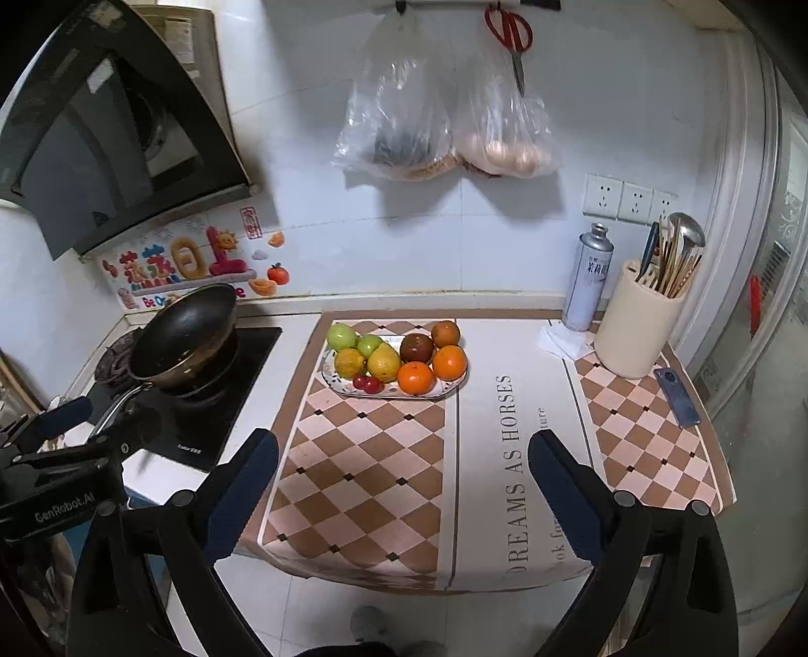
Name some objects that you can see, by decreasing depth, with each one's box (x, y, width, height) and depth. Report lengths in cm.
1. black frying pan: [91, 284, 145, 153]; 64.9 cm
2. green fruit: [327, 323, 30, 28]; 59.8 cm
3. green fruit: [357, 334, 27, 24]; 59.6 cm
4. orange fruit: [431, 320, 30, 28]; 57.1 cm
5. green fruit: [334, 348, 32, 32]; 56.6 cm
6. white fruit tray: [321, 335, 147, 64]; 55.2 cm
7. yellow fruit: [367, 343, 34, 40]; 54.6 cm
8. dark red fruit: [364, 377, 20, 17]; 54.6 cm
9. orange fruit: [432, 345, 36, 36]; 53.7 cm
10. orange fruit: [397, 361, 39, 34]; 52.6 cm
11. black induction cooktop: [87, 327, 195, 145]; 51.9 cm
12. white spray can: [562, 223, 52, 109]; 51.1 cm
13. beige utensil holder: [593, 260, 92, 120]; 45.3 cm
14. clear plastic bag: [334, 8, 123, 172]; 38.6 cm
15. clear plastic bag: [453, 28, 107, 151]; 37.8 cm

